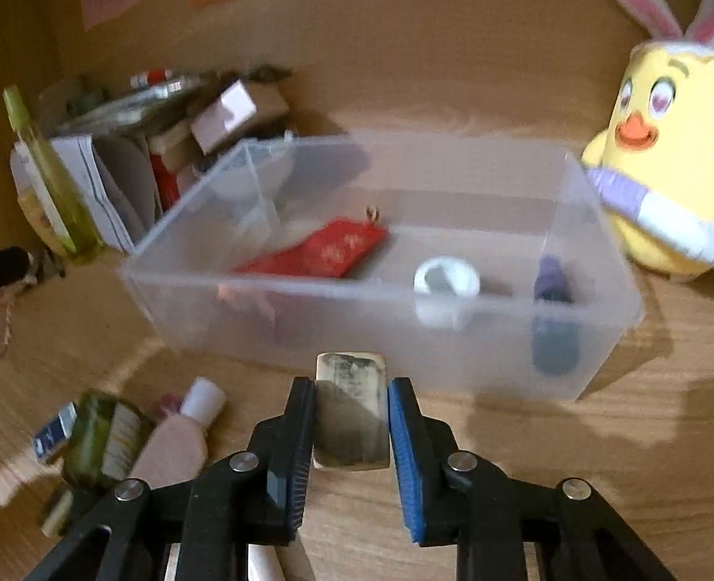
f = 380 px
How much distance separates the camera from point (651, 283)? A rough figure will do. Roughly 23 centimeters.
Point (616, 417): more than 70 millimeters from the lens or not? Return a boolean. True
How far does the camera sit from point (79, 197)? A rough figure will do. Roughly 32 centimeters.
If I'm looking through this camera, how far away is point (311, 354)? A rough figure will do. Roughly 20 centimeters.
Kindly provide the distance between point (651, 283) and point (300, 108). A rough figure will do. Roughly 36 centimeters.
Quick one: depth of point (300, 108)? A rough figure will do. Roughly 36 centimeters.
